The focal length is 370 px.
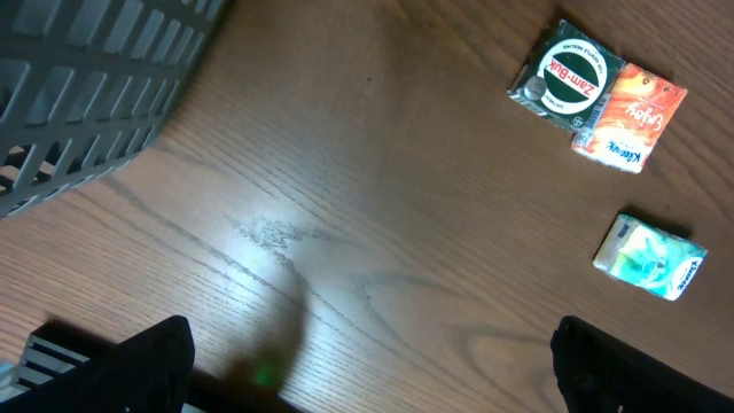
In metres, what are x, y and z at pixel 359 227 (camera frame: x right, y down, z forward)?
(-0.009, 0.018, 0.335)

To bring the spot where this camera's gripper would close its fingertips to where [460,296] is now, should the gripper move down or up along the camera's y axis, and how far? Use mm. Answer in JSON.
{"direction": "down", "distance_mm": 51}

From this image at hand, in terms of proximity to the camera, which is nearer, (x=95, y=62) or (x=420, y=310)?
(x=95, y=62)

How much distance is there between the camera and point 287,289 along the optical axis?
34.6 cm

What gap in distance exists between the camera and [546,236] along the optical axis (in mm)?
342

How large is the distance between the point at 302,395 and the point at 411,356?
0.117m

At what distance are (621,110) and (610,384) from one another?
0.950 feet

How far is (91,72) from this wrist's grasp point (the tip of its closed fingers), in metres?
0.169

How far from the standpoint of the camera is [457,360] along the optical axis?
0.369 m

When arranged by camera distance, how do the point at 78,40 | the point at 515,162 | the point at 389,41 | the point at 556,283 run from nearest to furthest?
the point at 78,40
the point at 389,41
the point at 515,162
the point at 556,283

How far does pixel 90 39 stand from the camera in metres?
0.151

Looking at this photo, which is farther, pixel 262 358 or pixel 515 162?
pixel 262 358

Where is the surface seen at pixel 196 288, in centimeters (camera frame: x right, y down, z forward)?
(-16.0, 7.5, 34.3)

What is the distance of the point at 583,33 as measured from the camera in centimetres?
30.3

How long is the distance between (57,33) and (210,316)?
275mm

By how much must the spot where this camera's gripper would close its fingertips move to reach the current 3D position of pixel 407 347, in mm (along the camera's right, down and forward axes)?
(38, 103, 269)

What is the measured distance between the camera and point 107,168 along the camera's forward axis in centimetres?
24.4

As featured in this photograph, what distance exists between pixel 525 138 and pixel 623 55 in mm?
103

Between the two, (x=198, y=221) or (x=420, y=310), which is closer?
(x=198, y=221)

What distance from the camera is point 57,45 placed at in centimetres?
13.7

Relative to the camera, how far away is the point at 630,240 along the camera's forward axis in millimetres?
318

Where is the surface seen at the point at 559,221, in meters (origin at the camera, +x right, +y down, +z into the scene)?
(0.173, 0.013, 0.339)

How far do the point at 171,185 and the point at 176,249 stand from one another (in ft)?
0.192

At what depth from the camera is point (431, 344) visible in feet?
1.194

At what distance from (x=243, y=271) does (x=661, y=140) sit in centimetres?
39.1

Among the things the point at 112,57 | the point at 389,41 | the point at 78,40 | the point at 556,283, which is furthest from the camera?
the point at 556,283

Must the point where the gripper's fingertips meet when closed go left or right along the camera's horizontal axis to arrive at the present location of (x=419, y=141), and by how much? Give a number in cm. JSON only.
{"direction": "right", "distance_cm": 4.3}
